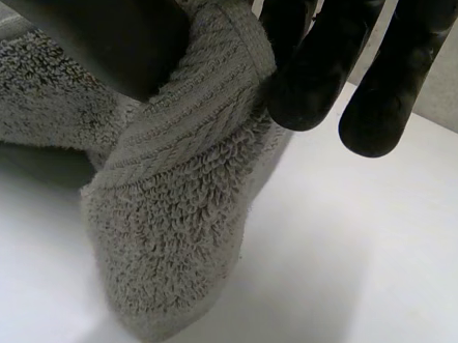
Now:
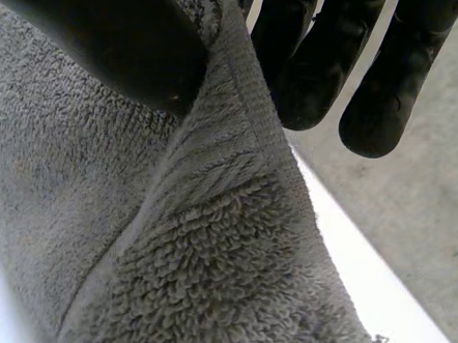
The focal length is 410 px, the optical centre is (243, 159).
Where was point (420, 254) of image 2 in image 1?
out of view
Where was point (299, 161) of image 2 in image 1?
hidden
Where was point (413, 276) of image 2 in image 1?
out of view
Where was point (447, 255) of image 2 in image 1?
out of view
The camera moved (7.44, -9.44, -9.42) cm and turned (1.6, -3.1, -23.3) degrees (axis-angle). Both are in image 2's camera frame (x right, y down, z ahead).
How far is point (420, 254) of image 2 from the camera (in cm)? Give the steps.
Same point in image 1: out of view, so can't triangulate
Depth ≈ 67.8 cm
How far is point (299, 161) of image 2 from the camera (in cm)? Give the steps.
Same point in image 1: hidden, so can't triangulate
Depth ≈ 78.1 cm
